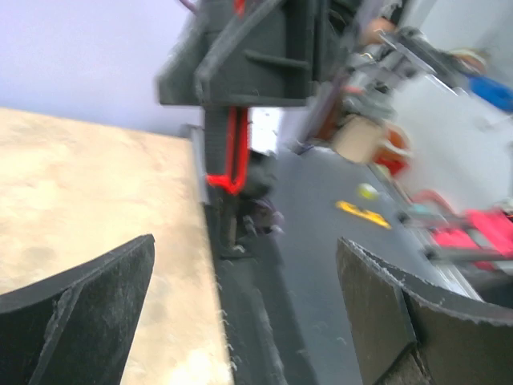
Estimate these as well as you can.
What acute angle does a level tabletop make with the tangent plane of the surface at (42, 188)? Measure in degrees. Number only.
0
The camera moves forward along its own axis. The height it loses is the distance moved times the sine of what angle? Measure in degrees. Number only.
36
